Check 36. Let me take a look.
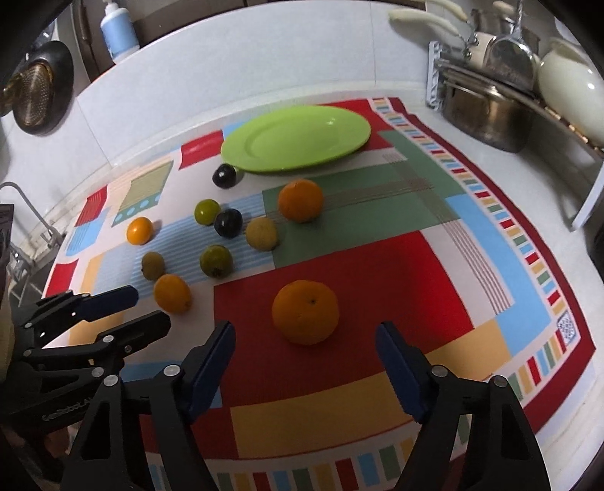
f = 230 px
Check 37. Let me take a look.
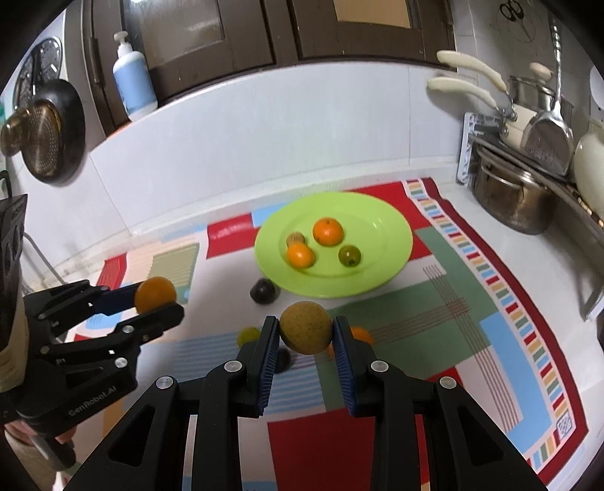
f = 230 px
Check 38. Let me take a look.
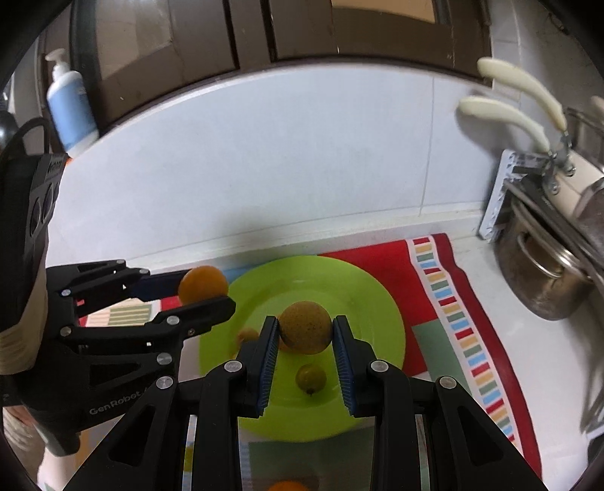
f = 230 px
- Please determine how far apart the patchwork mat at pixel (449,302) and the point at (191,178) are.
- 337 mm
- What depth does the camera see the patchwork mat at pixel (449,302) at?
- 244 mm
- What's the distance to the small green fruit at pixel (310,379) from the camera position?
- 183 mm
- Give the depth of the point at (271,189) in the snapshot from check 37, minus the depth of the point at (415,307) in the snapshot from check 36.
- 233 mm
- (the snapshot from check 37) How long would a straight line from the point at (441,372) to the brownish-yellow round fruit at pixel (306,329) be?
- 165 mm
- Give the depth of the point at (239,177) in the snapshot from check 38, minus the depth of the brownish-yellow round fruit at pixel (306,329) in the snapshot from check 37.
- 133 mm
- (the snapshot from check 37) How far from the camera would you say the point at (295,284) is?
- 264 mm
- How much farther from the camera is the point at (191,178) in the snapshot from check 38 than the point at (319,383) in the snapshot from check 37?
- 34 mm
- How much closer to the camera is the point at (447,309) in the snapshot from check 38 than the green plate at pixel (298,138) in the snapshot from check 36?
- 69 mm
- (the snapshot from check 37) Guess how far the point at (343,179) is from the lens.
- 383 mm
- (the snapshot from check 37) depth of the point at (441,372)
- 175 mm
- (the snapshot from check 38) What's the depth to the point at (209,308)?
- 128 mm
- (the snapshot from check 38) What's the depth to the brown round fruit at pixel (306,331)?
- 106 mm
